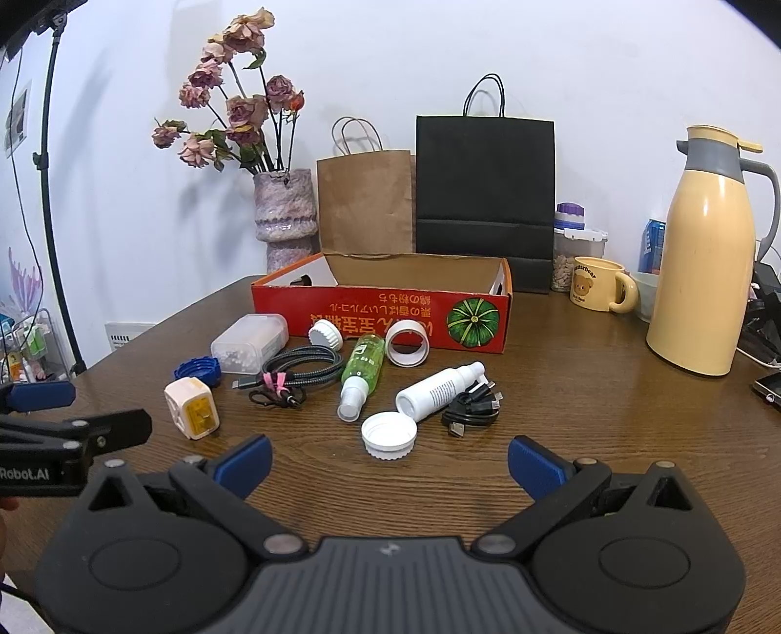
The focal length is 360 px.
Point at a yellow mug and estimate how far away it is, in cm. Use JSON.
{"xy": [598, 280], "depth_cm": 52.1}
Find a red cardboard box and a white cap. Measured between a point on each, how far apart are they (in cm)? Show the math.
Red cardboard box: at (459, 298), depth: about 38.4 cm
White cap: at (323, 333), depth: about 39.2 cm
Offset in the image plane: about 15.2 cm
Depth offset = 39.2 - 38.4 = 0.8 cm
Distance = sqrt(offset in the image plane^2 + depth offset^2) = sqrt(15.2^2 + 0.8^2) = 15.2 cm
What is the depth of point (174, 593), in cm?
3.7
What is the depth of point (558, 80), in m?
0.533
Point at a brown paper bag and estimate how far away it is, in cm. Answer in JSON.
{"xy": [364, 192], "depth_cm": 66.9}
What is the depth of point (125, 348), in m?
0.459
